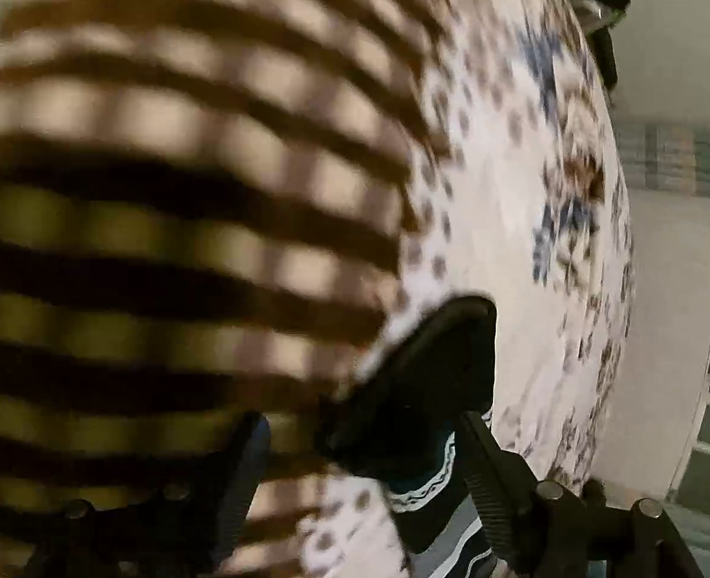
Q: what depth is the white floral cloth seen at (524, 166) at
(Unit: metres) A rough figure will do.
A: 0.19 metres.
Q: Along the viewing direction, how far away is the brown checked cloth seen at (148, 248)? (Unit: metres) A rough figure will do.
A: 0.07 metres.
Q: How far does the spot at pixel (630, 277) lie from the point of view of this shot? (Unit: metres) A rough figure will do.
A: 0.78 metres.
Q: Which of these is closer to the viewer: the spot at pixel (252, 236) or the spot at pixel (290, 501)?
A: The spot at pixel (252, 236).
